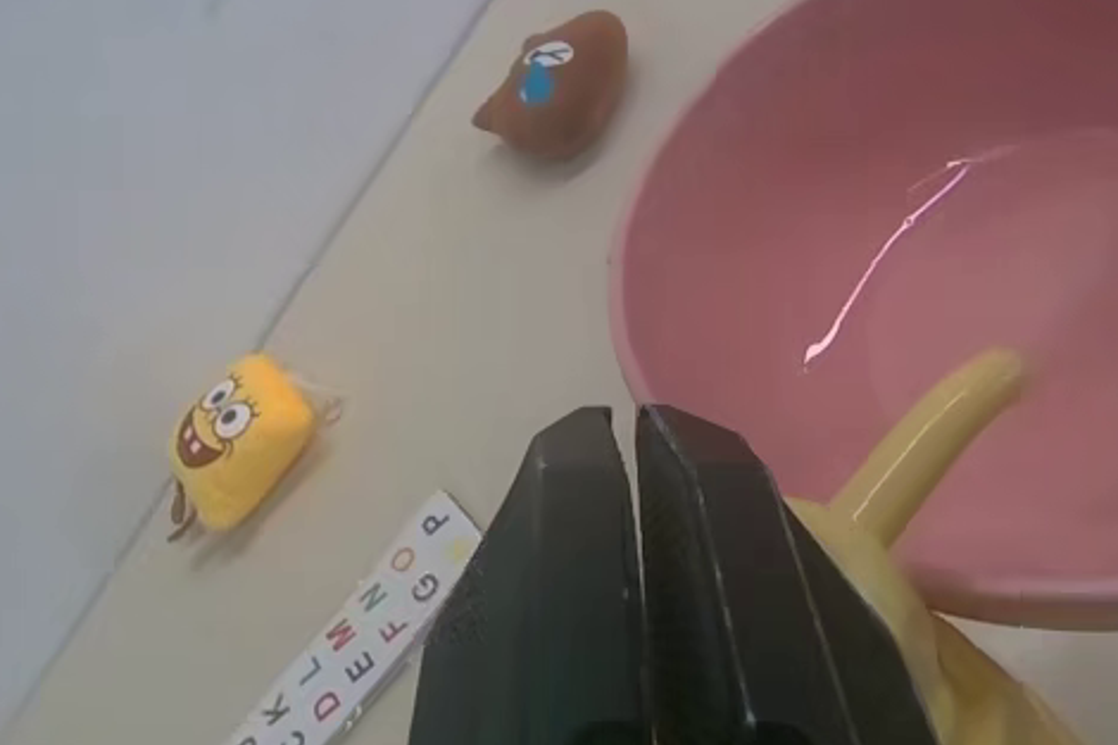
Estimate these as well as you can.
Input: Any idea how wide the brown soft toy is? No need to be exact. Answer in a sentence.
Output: My estimate is 0.06 metres.
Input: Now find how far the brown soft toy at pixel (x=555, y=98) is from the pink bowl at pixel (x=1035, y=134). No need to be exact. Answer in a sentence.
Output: I'd say 0.34 metres.
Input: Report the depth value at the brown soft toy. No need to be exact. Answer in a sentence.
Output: It's 0.51 metres away.
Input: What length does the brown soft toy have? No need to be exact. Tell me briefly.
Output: About 0.09 metres.
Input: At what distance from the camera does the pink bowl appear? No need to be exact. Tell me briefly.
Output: About 0.21 metres from the camera.
